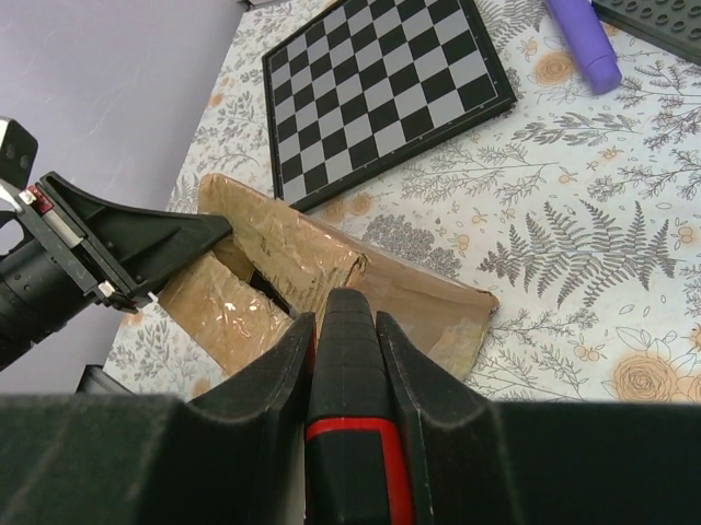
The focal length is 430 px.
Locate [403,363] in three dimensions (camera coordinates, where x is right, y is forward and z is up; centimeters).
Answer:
(1.2, 9.7, -2.2)

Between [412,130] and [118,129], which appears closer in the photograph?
[412,130]

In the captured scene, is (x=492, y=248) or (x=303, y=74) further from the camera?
(x=303, y=74)

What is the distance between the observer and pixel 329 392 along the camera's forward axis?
0.298ft

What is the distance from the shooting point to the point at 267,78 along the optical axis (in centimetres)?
66.8

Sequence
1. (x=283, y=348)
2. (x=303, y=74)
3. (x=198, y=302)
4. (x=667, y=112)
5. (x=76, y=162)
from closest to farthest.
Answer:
(x=283, y=348) → (x=198, y=302) → (x=667, y=112) → (x=303, y=74) → (x=76, y=162)

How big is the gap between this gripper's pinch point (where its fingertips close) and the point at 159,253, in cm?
20.4

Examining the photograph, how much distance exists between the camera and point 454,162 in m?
0.470

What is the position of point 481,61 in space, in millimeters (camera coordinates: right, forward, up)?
(141, 463, 223)

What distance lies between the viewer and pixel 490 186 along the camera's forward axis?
0.439 m

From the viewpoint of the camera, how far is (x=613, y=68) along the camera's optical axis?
1.249 ft

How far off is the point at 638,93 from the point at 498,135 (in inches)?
4.91

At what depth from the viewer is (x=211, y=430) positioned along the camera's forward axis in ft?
0.139

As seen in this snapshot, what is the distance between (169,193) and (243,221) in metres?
0.579

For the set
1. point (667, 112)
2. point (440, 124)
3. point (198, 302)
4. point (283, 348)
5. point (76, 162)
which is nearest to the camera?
point (283, 348)

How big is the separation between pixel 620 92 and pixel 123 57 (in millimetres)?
720

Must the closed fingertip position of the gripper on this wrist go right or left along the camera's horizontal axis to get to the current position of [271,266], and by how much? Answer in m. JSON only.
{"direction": "left", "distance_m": 0.050}

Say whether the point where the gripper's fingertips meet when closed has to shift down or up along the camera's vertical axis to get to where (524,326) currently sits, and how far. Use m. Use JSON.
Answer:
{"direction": "down", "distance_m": 0.034}

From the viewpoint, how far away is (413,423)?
0.064 meters

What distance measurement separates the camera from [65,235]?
277 mm

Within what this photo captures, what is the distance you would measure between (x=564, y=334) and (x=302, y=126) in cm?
41.8

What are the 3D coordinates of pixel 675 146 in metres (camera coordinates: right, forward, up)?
(0.274, 0.359, 0.102)

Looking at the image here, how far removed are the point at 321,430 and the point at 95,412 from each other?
53 millimetres

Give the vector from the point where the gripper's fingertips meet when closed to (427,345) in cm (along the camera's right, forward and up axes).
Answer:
(5.8, 16.7, -3.8)

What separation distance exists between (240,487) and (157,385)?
65.6cm

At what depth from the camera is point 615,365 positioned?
338 mm
